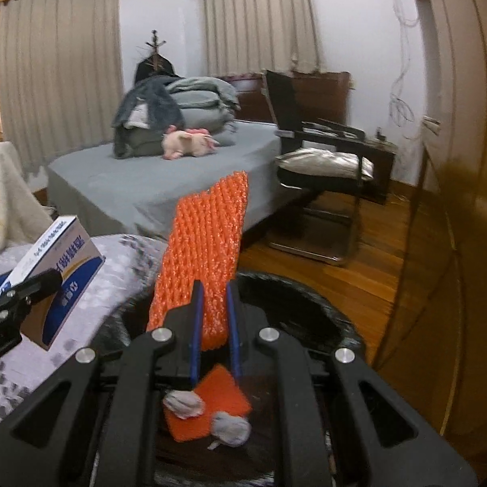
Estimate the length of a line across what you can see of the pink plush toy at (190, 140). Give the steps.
Actual size ~ 29.5 cm
Opposite edges: (161, 143), (214, 139)
Size in the image = sqrt((214 - 161)**2 + (143 - 139)**2) = 53 px
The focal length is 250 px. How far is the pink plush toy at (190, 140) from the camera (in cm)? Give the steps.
Distance = focal length * actual size / size in the image = 250 * 29.5 / 53 = 139.2 cm
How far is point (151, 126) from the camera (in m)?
1.391
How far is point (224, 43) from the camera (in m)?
2.258
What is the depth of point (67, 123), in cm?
212.7
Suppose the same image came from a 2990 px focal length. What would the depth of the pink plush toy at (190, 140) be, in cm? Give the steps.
Distance = focal length * actual size / size in the image = 2990 * 29.5 / 53 = 1664.2 cm
